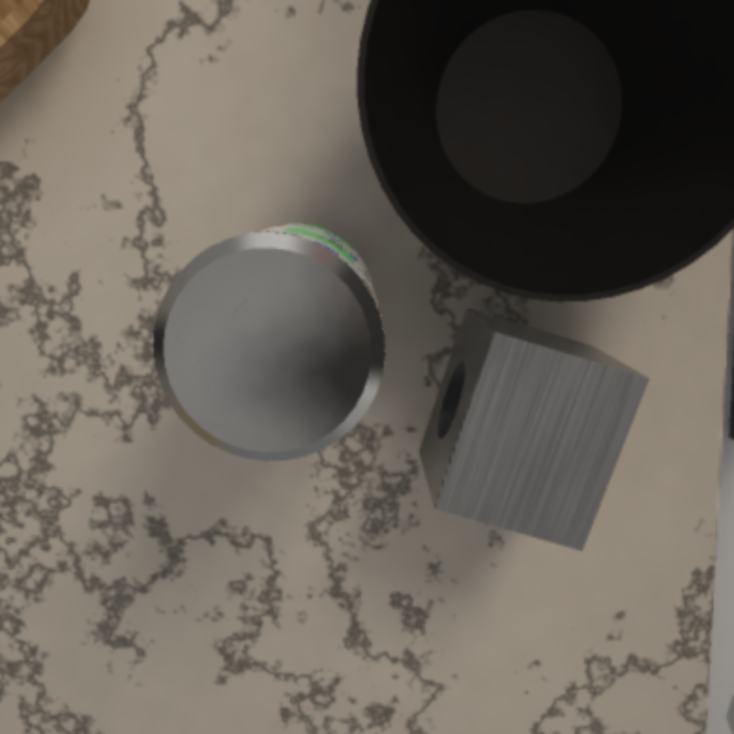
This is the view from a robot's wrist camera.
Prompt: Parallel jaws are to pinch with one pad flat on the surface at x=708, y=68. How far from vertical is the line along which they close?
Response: 65 degrees

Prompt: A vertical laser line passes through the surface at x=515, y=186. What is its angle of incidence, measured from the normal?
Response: 0 degrees

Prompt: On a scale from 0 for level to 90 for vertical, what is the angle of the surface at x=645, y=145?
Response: 62 degrees

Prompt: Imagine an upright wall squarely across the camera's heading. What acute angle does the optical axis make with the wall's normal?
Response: 78 degrees

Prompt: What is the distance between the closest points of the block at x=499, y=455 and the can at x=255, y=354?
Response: 38 millimetres

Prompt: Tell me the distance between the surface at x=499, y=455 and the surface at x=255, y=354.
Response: 109 millimetres

